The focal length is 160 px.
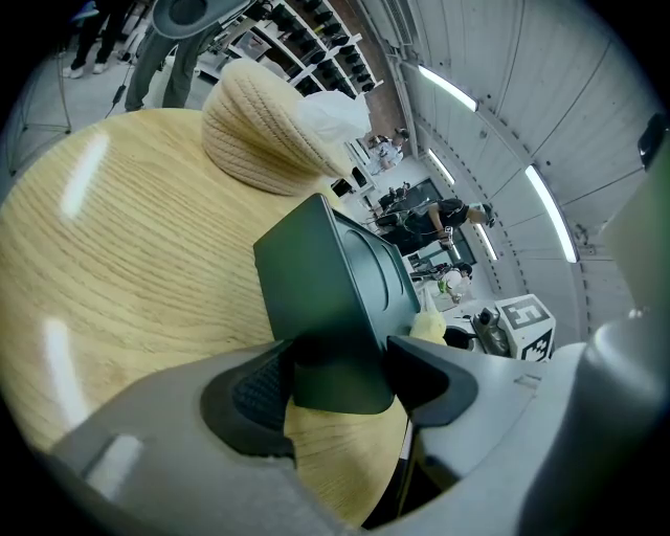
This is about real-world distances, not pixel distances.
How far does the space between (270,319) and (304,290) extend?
0.04 meters

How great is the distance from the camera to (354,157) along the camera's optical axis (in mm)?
1468

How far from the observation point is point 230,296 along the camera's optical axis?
0.10 meters

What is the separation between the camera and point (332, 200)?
35.4cm

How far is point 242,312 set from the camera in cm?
10.2

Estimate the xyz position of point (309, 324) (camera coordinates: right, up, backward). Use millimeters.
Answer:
(-19, -39, -101)

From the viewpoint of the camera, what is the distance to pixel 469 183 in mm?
3004

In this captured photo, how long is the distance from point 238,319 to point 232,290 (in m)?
0.02

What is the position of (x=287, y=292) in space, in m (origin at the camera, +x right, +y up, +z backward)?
(-0.036, -0.020, -0.112)

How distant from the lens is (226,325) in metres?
0.09

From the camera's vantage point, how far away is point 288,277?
0.370ft

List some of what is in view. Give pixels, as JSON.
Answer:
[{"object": "woolly hat", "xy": [263, 131]}]

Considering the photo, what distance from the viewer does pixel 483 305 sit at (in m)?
4.16

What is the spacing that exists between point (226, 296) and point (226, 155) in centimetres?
13.9

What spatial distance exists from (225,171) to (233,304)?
13.6 cm
